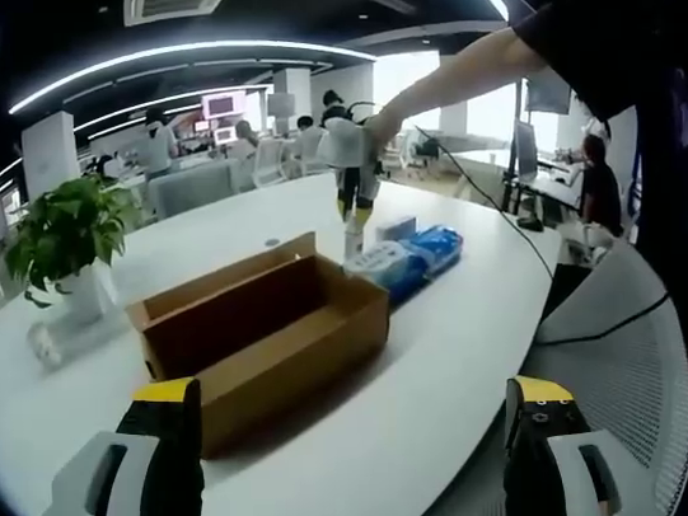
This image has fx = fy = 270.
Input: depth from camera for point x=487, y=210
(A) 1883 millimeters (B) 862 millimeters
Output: B
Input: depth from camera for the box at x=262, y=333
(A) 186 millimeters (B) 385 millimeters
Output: B
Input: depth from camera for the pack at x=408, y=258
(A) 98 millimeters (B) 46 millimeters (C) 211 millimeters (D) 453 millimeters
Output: D
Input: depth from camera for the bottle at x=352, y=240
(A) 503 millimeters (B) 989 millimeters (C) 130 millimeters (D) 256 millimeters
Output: A
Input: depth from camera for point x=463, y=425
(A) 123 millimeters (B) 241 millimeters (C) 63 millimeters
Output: B
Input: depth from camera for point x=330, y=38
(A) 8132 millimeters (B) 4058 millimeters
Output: B
